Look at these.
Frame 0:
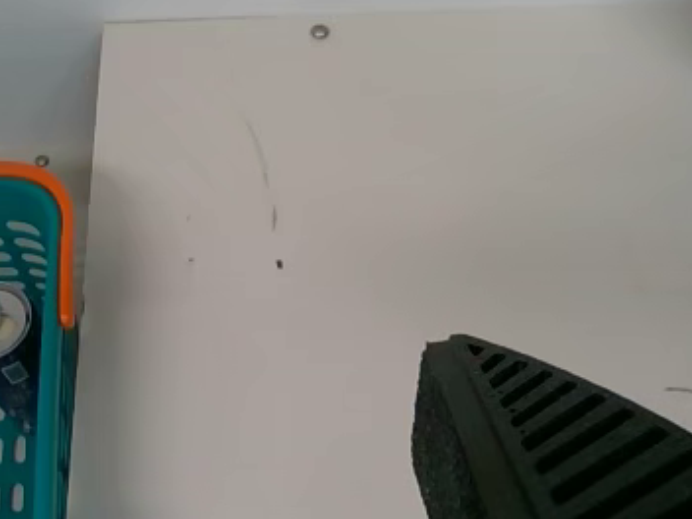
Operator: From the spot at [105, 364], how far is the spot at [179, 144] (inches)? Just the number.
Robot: 6.7
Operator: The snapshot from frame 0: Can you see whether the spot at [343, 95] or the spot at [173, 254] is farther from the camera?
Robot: spot at [343, 95]
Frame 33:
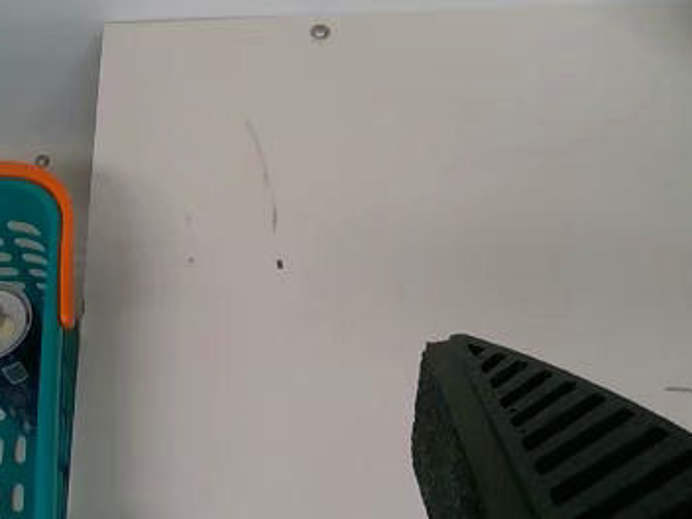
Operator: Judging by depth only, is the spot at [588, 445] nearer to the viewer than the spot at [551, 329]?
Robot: Yes
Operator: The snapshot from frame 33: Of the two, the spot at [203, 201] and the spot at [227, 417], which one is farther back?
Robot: spot at [203, 201]
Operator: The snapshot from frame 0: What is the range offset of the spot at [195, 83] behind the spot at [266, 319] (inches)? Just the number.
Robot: 3.4
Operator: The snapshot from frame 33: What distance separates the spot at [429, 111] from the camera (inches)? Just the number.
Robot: 22.5
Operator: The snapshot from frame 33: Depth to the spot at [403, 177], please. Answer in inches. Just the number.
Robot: 21.3
